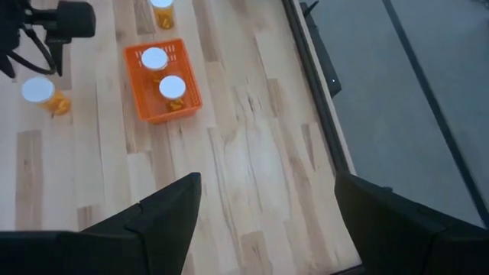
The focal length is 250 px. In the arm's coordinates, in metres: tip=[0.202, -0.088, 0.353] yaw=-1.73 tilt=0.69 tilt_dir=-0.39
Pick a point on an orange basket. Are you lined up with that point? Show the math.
Orange basket: at (151, 103)
Spot straight below the gripper: (212, 209)
Gap right in the picture ~ -0.129 m
Gap up in the picture ~ 0.202 m
Picture right, in the arm's axes = (cos(yaw), sin(yaw)) = (cos(-1.73), sin(-1.73)) = (-0.159, -0.987)
Picture up, in the arm's axes = (-sin(yaw), cos(yaw)) = (0.987, -0.159)
Move = gap right * picture right + gap up * picture up = -0.129 * (-0.159, -0.987) + 0.202 * (0.987, -0.159) = (0.220, 0.095) m
Goal = tip + move = (0.202, -0.088) + (0.220, 0.095) = (0.422, 0.007) m
Distance to move = sqrt(0.220**2 + 0.095**2) = 0.240 m
Lined up (within 0.02 m)? 0.240 >= 0.02, so no
